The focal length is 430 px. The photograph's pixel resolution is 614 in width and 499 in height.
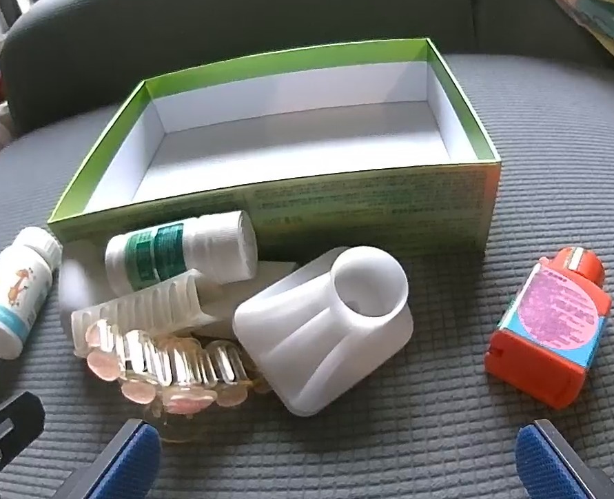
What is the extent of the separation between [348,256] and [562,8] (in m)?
0.528

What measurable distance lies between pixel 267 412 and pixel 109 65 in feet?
1.900

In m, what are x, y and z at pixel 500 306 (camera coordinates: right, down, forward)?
(0.107, 0.030, 0.218)

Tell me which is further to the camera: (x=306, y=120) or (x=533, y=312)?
(x=306, y=120)

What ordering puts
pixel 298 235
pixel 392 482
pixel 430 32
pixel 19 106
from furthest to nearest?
pixel 19 106
pixel 430 32
pixel 298 235
pixel 392 482

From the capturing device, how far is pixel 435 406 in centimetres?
18.5

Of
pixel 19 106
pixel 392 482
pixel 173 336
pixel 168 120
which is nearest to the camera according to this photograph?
pixel 392 482

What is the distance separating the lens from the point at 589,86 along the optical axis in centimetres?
40.7

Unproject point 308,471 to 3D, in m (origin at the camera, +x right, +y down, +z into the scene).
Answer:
(-0.001, 0.100, 0.173)

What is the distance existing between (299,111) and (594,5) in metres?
0.430

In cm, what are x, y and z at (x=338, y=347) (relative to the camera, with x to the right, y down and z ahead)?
(1.4, 4.2, 18.0)

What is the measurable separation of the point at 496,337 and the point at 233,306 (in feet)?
0.417

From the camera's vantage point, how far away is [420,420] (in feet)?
0.598

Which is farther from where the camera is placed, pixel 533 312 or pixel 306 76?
pixel 306 76

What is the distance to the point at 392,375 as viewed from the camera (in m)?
0.201

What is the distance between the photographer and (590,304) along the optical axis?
16.7 centimetres

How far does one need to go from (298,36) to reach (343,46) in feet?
0.696

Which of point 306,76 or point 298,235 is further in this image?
point 306,76

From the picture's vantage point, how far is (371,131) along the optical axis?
0.358m

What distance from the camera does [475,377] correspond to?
0.192 meters

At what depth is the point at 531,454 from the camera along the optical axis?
91 millimetres

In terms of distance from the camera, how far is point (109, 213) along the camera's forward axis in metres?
0.233

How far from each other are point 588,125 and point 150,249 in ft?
1.307
